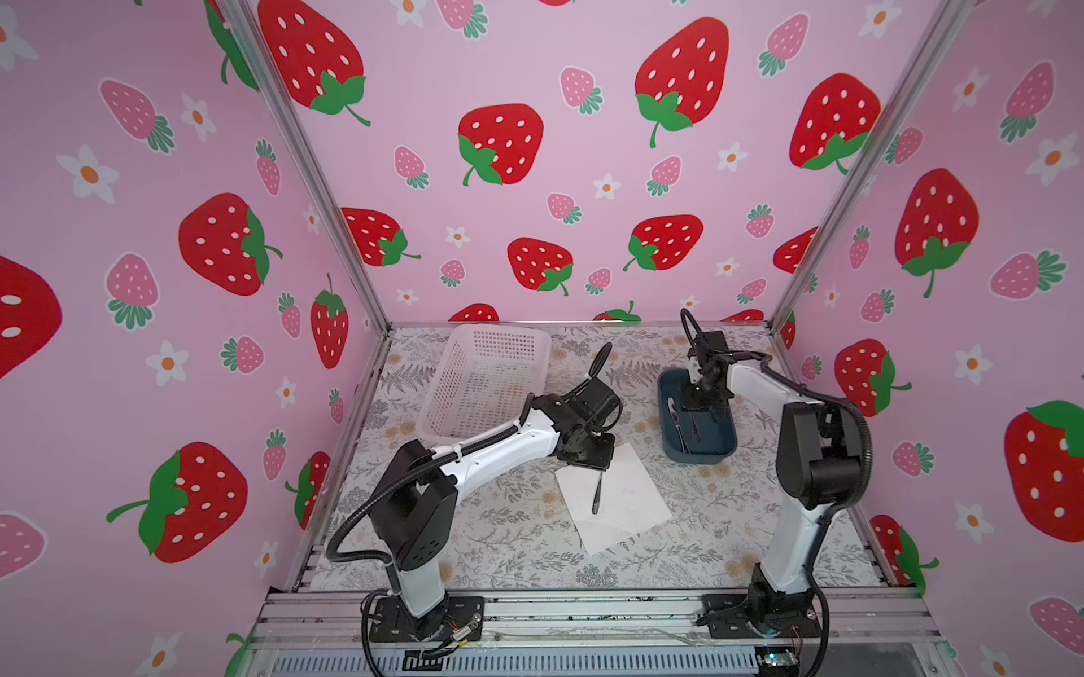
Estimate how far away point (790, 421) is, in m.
0.54
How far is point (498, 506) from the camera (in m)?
0.89
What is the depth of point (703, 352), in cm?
84.9
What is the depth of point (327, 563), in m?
0.82
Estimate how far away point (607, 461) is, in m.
0.74
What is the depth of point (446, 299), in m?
1.21
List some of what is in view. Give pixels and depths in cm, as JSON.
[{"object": "aluminium base rail", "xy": [525, 633], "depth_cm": 74.4}, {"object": "aluminium corner frame post", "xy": [379, 295], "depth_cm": 119.4}, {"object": "right aluminium corner post", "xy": [832, 245], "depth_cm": 103.6}]
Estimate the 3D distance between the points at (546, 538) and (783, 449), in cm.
49.9
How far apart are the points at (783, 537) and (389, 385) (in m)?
0.95
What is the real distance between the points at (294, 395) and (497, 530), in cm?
50.9
